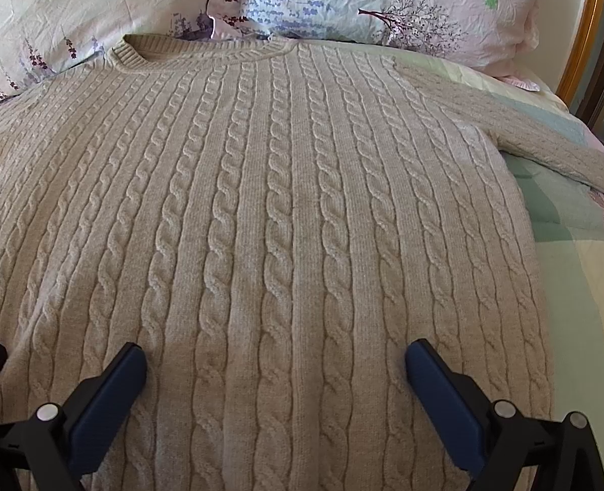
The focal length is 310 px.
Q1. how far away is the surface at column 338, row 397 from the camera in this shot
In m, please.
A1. 0.106

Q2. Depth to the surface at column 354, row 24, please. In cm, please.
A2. 32.3

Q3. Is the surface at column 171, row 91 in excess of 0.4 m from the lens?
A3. no

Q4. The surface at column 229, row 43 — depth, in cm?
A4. 32.6

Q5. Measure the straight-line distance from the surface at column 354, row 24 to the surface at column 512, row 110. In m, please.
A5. 0.225

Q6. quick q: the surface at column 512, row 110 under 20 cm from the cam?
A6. no

